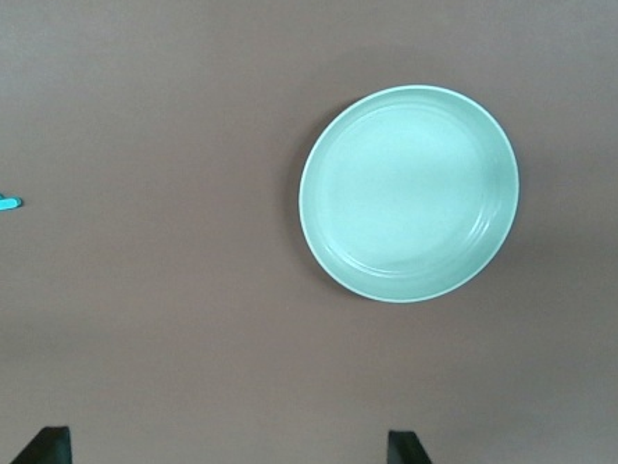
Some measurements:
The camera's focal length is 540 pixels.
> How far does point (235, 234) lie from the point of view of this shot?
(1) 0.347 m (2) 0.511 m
2
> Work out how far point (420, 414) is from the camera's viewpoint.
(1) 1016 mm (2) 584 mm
2
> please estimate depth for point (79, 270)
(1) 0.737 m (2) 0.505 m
2
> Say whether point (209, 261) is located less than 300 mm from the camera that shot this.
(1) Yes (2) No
2
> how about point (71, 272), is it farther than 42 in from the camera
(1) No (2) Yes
1
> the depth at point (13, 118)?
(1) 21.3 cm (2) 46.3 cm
2
